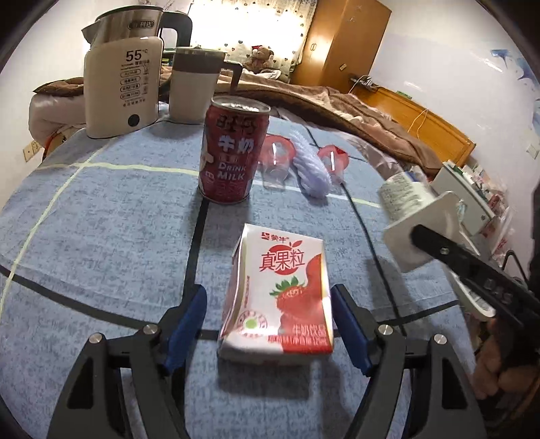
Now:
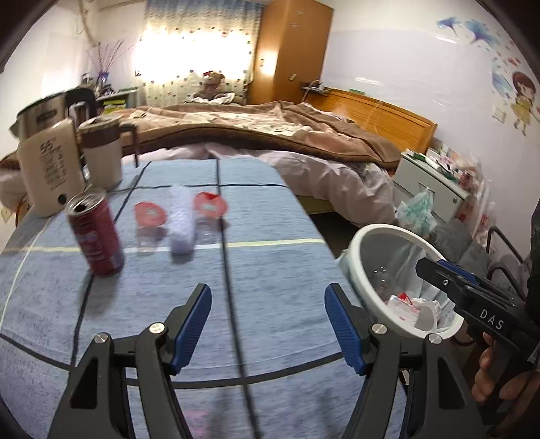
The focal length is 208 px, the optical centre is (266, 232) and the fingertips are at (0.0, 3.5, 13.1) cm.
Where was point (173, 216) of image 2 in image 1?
[309, 158]
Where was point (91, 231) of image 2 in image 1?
[248, 138]
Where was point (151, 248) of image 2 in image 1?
[279, 185]
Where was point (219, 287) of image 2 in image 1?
[361, 234]
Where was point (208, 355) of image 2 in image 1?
[369, 297]
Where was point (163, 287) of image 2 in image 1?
[310, 225]
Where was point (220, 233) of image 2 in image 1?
[342, 187]
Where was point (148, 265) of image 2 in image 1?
[283, 200]
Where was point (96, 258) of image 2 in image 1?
[231, 176]
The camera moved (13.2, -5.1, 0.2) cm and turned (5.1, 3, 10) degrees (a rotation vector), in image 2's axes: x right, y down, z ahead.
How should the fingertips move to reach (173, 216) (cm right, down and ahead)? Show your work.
In image 1: (309, 158)
Lens distortion: too large to triangulate
Depth by eye ≈ 22.7 cm
Right of the camera ≈ -11.0 cm
Down from the camera ≈ -1.9 cm
Offset = (right, down, depth) − fingertips = (-11.0, -1.9, 22.7) − (0.0, 3.5, 13.1) = (-11.0, -5.4, 9.6) cm
Between the fingers? no
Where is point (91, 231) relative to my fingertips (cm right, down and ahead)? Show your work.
In image 1: (248, 138)
Lens distortion: too large to triangulate
Depth by eye ≈ 14.2 cm
Right of the camera ≈ -16.3 cm
Down from the camera ≈ -0.1 cm
Offset = (right, down, depth) − fingertips = (-16.3, -0.1, 14.2) − (0.0, 3.5, 13.1) = (-16.3, -3.6, 1.1) cm
Between the fingers? no
